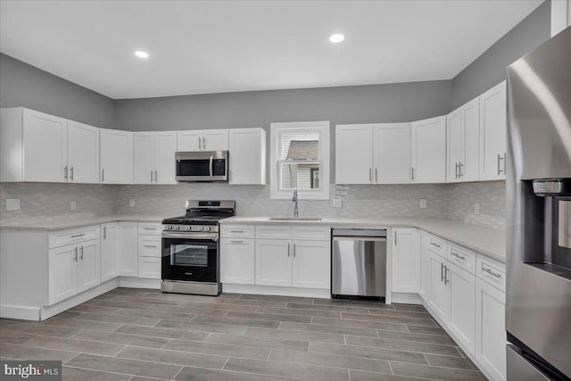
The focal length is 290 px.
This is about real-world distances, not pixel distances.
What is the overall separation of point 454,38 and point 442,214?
2.14 meters

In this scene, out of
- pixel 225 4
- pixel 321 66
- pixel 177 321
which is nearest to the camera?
pixel 225 4

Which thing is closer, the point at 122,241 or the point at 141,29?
the point at 141,29

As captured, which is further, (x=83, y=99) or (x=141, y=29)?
(x=83, y=99)

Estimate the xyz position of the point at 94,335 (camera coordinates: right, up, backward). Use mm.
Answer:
(-1721, -1308, -2588)

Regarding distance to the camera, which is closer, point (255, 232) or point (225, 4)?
point (225, 4)

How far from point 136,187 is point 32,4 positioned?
275 cm

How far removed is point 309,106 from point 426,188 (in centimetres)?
199

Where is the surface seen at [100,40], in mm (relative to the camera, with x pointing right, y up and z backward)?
(-1812, 1467, -2816)

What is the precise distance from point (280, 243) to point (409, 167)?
1888 mm

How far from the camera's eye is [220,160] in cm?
391

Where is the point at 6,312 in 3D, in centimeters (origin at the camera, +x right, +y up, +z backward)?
(-284, -125, -293)

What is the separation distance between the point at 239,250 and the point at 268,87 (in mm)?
2308

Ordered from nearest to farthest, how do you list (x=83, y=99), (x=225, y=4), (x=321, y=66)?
(x=225, y=4)
(x=321, y=66)
(x=83, y=99)

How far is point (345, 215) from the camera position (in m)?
4.06

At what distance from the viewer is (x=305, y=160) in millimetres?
4117

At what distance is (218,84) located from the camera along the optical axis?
13.1 feet

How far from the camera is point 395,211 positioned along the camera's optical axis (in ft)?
13.0

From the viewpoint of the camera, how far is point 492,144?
245cm

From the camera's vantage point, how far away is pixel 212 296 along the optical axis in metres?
3.57

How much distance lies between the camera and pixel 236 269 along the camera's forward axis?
3652 mm

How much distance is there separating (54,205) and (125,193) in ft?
3.56

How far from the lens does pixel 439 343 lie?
8.11 feet
